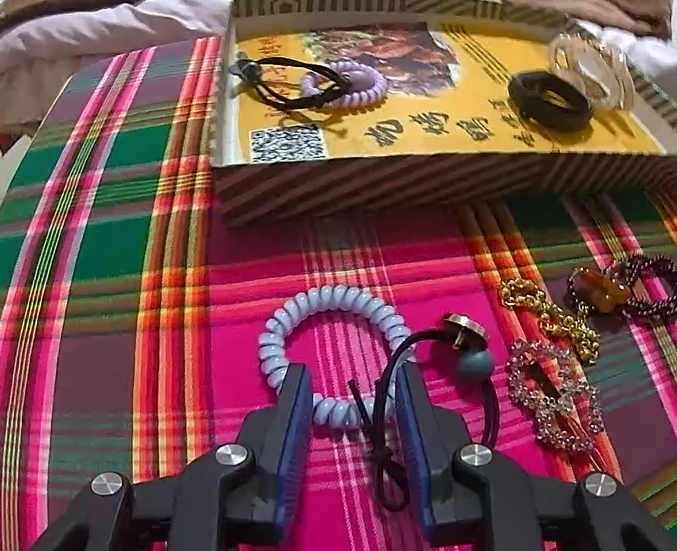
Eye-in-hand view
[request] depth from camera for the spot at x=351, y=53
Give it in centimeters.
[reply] 27.5 cm
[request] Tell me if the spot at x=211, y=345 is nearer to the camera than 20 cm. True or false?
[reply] true
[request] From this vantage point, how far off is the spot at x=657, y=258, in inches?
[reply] 6.8 in
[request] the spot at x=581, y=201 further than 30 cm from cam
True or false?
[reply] false
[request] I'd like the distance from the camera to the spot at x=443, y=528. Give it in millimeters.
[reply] 65 mm
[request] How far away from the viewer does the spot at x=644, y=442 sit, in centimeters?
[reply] 12.4 cm
